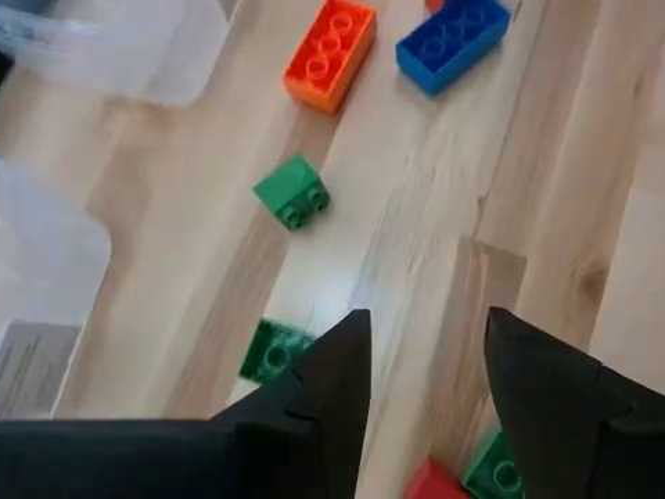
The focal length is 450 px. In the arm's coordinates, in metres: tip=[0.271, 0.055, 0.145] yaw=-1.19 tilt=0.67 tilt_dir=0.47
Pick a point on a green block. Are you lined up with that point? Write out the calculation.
Green block: pixel (270, 351)
Spot straight below the gripper: (424, 370)
Offset right in the image ≈ -0.077 m
Offset up in the image ≈ 0.008 m
Image right, in the arm's axes = (cos(yaw), sin(yaw)) = (cos(-1.19), sin(-1.19)) = (0.372, -0.928)
Image up, in the arm's axes = (-sin(yaw), cos(yaw)) = (0.928, 0.372)
Move = offset right * image right + offset up * image up = -0.077 * (0.372, -0.928) + 0.008 * (0.928, 0.372) = (-0.021, 0.074) m
New position = tip + move = (0.271, 0.055) + (-0.021, 0.074) = (0.250, 0.129) m
Distance to move = sqrt((-0.021)^2 + 0.074^2) = 0.077 m
Lined up (within 0.02 m)? 0.077 >= 0.02, so no
